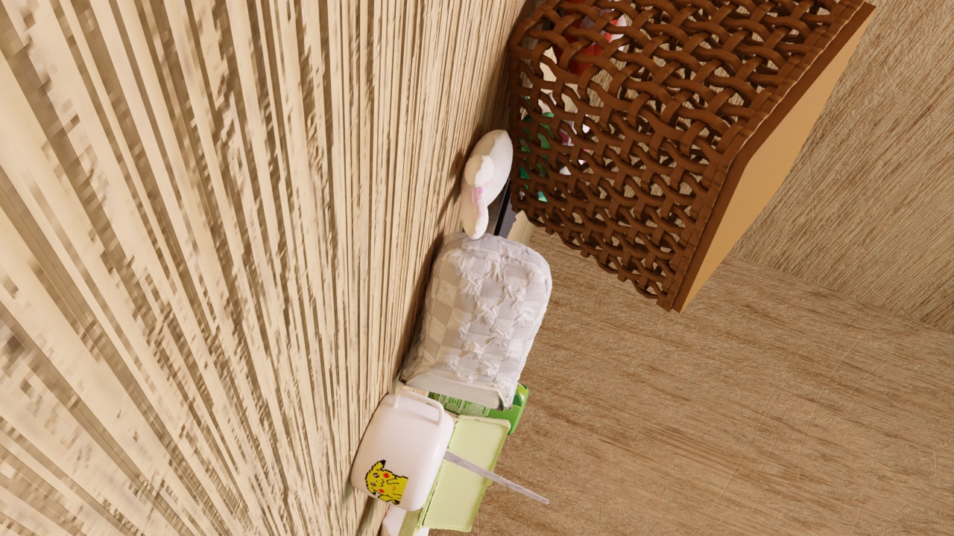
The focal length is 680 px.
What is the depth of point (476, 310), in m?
0.58
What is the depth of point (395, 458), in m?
0.59
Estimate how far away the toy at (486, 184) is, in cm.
58.4
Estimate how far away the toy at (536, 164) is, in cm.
84.6
